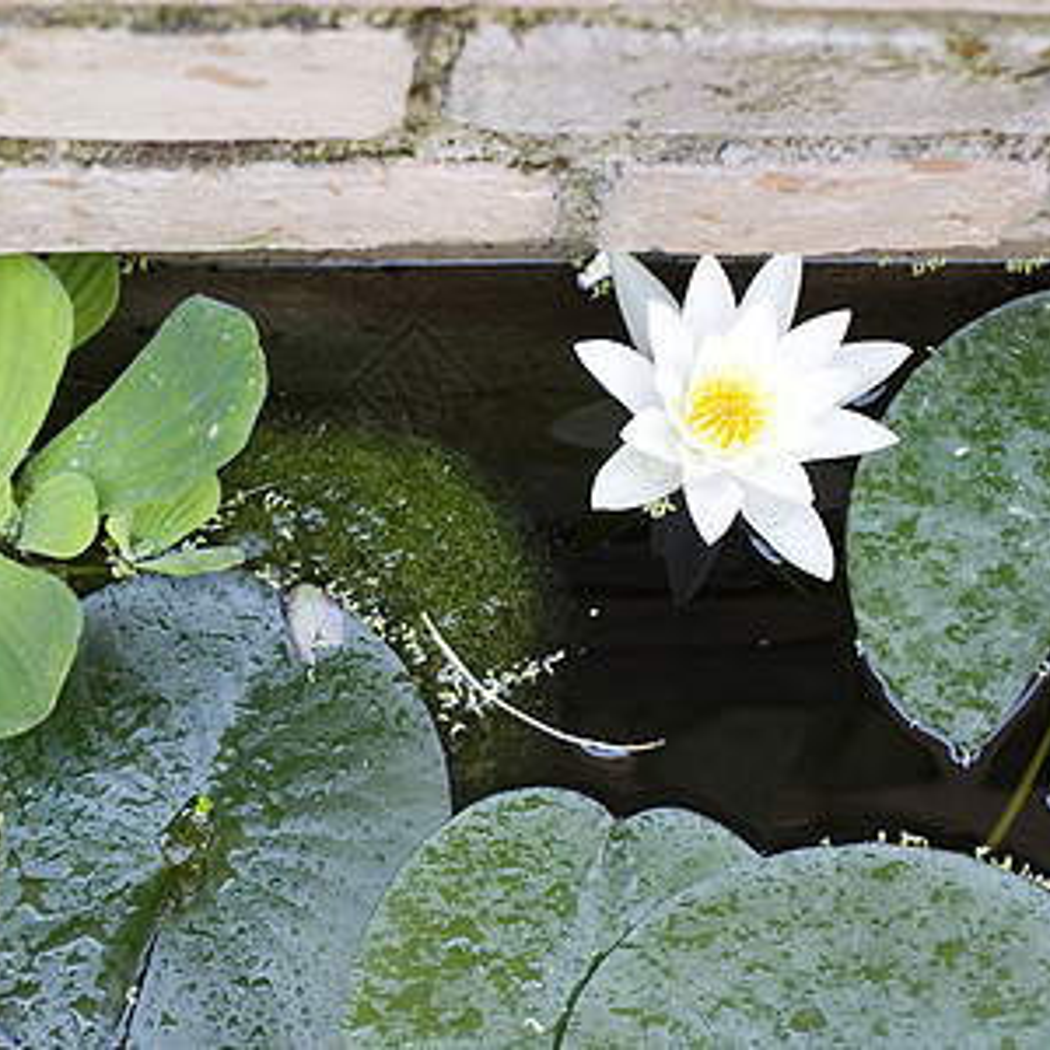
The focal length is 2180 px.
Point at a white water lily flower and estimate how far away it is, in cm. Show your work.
Pixel: (733, 404)
Endpoints: (614, 274), (834, 558)
Size in pixels = sqrt((834 - 614)^2 + (558 - 274)^2) = 359 px
True size: about 9.0 cm
Distance = focal length * true size / size in pixels = 2180 * 9.0 / 359 = 54.7 cm
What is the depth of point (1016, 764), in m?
0.565
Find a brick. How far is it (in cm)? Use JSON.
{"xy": [113, 211], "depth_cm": 53.4}
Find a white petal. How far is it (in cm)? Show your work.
Pixel: (638, 299)
Endpoints: (628, 257), (652, 355)
Size in pixels = sqrt((652 - 628)^2 + (355 - 257)^2) = 101 px
True size: about 2.6 cm
Distance = focal length * true size / size in pixels = 2180 * 2.6 / 101 = 56.1 cm
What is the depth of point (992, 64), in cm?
49.9
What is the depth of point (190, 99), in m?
0.495
